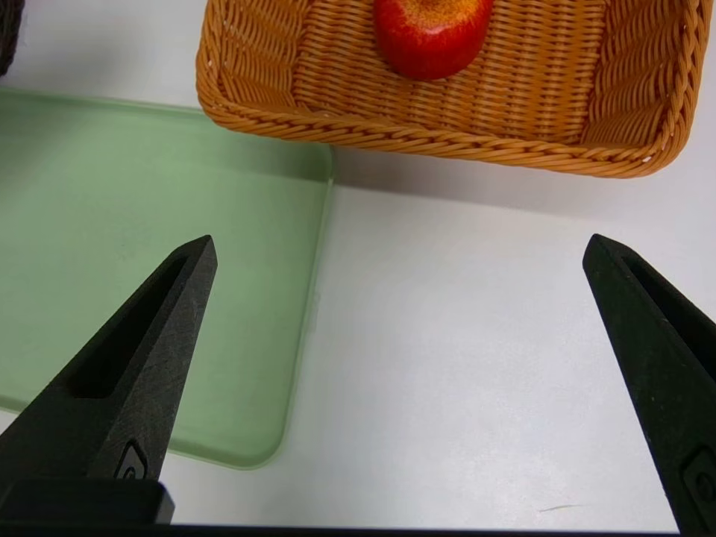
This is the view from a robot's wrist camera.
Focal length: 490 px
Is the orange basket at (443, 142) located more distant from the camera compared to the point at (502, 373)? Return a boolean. False
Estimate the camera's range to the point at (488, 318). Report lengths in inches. 14.1 inches.
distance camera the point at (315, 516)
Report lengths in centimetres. 36.1 centimetres.
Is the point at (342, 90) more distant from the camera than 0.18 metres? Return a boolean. True
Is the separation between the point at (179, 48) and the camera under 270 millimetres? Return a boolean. False
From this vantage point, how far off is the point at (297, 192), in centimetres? 38.3 centimetres.
